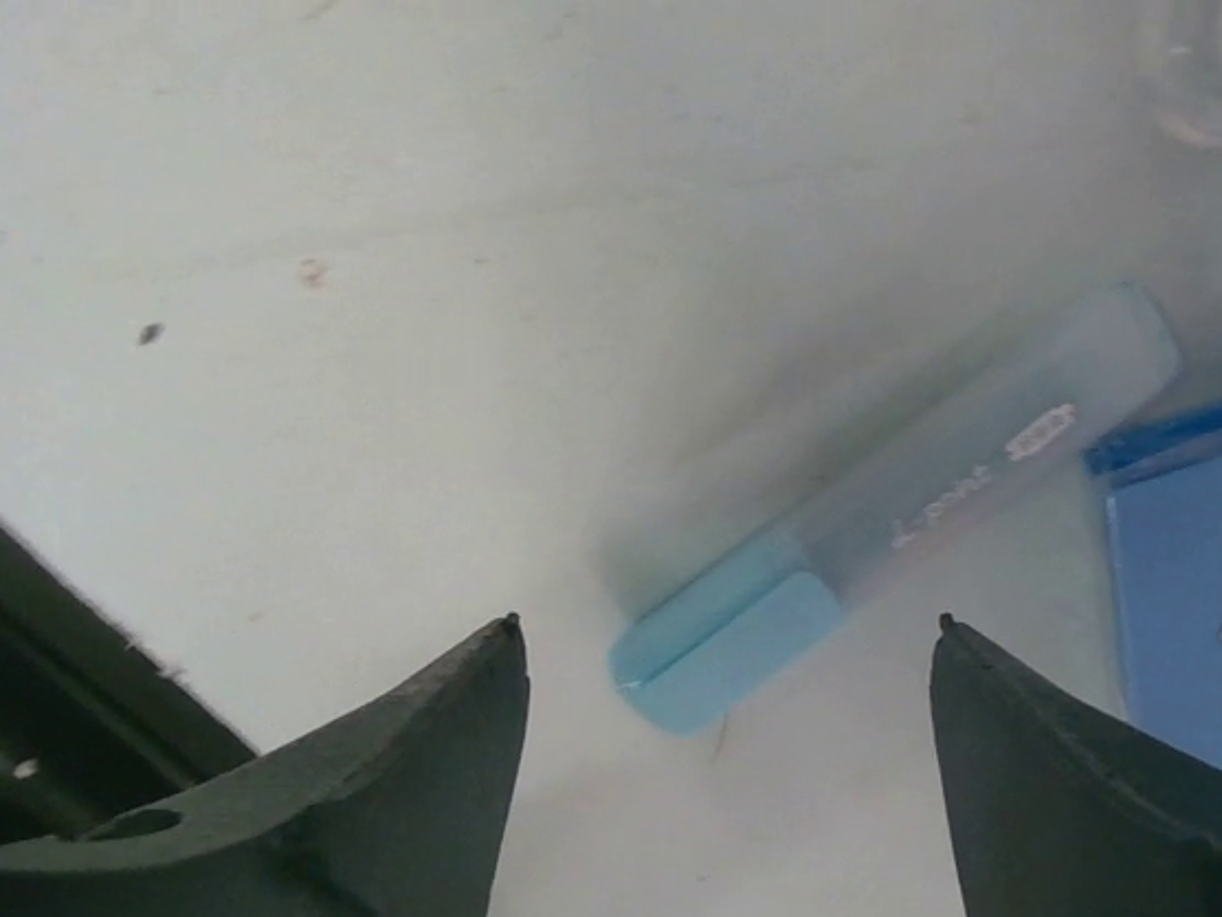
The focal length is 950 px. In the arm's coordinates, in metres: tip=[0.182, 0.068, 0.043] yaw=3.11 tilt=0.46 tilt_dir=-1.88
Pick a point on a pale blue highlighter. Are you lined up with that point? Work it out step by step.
Pale blue highlighter: at (752, 614)
Spot straight below the gripper: (702, 536)
Error right in the picture ≈ 0.007 m
Error up in the picture ≈ -0.009 m
Picture right, in the arm's axes = (cos(yaw), sin(yaw)) = (cos(3.11), sin(3.11)) = (-1.000, 0.032)
Picture up, in the arm's axes = (-sin(yaw), cos(yaw)) = (-0.032, -1.000)
Move = error right * picture right + error up * picture up = 0.007 * (-1.000, 0.032) + (-0.009) * (-0.032, -1.000) = (-0.007, 0.009) m
Target = tip + move = (0.182, 0.068) + (-0.007, 0.009) = (0.175, 0.077) m
Distance to move = sqrt((-0.007)^2 + 0.009^2) = 0.011 m
Lined up (within 0.02 m)? 0.011 < 0.02, so yes
